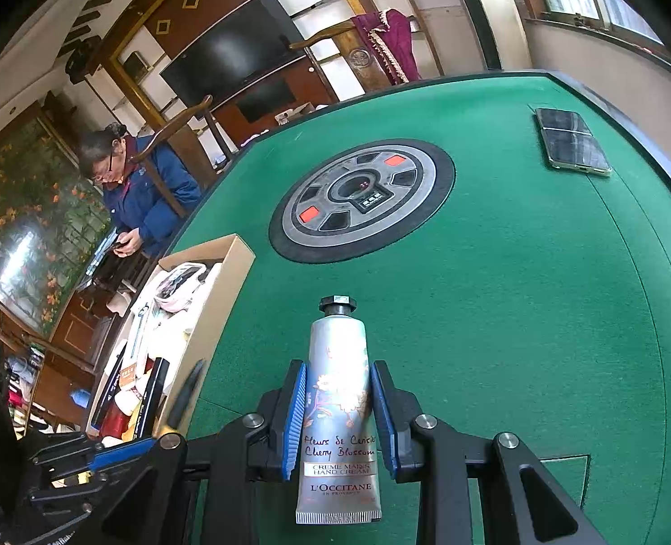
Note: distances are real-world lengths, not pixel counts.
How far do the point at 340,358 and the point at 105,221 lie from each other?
11.423ft

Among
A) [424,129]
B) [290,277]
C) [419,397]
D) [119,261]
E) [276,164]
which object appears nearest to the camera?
[419,397]

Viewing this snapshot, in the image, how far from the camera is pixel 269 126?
7.395 ft

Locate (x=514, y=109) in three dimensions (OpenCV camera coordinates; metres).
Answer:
(0.266, -0.253, 0.297)

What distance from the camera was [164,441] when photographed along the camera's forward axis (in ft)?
0.193

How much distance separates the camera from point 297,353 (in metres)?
0.202

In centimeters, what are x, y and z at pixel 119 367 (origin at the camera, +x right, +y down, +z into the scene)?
(-26.9, 11.0, 25.0)

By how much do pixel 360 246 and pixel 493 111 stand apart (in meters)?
0.315

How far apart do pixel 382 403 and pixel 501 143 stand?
31.6 cm

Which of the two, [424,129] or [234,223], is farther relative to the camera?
[234,223]

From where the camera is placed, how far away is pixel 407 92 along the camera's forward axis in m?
0.502

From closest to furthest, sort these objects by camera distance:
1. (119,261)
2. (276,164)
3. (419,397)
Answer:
(419,397) → (276,164) → (119,261)

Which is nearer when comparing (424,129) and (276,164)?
(424,129)

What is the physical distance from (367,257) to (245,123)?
8.543 feet

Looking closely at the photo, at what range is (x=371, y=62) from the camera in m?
0.910

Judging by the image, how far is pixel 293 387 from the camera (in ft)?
0.311

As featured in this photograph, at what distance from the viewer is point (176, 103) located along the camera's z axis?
6.561 ft

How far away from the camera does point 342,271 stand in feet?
0.774

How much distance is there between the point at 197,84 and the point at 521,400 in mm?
2798

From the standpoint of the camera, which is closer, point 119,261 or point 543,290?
point 543,290

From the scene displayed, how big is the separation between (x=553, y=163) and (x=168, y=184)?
106.4 cm

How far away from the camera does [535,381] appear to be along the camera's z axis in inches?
4.52

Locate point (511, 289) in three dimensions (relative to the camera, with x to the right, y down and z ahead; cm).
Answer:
(11.7, 0.9, 15.6)
